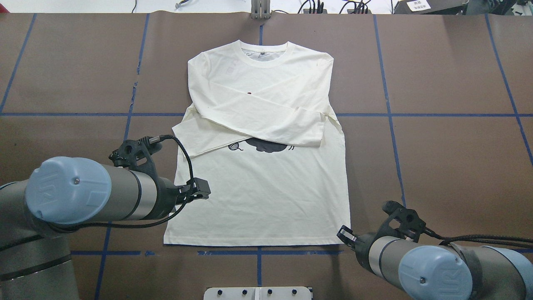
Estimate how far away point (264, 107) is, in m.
0.902
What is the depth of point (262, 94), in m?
0.923
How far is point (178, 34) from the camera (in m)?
1.009
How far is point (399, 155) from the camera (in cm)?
85.7
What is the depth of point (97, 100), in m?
0.911
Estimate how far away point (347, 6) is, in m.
1.174
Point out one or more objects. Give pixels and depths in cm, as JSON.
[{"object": "aluminium frame post", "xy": [260, 9], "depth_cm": 98.9}, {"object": "white base plate with bolts", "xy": [282, 293], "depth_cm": 71.0}]
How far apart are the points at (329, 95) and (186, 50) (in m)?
0.498
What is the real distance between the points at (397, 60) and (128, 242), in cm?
99.0
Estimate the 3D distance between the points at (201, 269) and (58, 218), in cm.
48.4
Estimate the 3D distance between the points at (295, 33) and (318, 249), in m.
0.713
